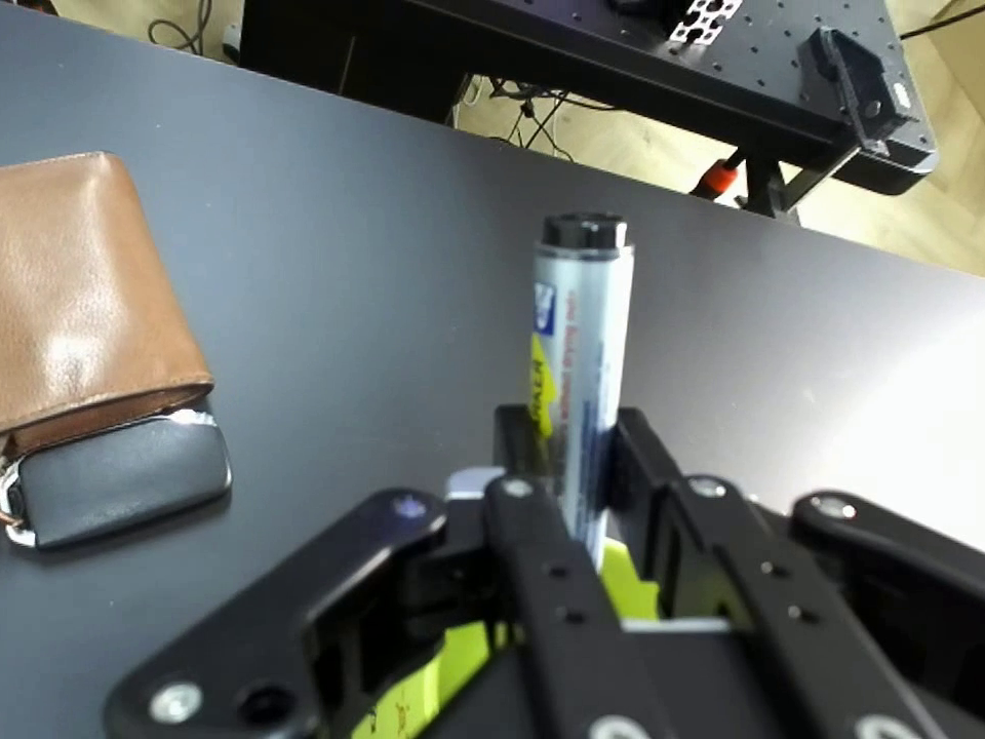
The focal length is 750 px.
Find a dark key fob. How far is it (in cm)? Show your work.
Pixel: (93, 485)
Edges: (99, 433), (128, 527)
Size in the image = sqrt((128 - 99)^2 + (527 - 433)^2) = 98 px
True size ≈ 3.4 cm
Depth = focal length * true size / size in the image = 750 * 3.4 / 98 = 26.0 cm
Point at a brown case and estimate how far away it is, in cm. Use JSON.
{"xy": [76, 352], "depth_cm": 25.7}
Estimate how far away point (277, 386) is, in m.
0.30
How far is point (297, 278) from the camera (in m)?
0.33
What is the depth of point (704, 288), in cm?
40.5
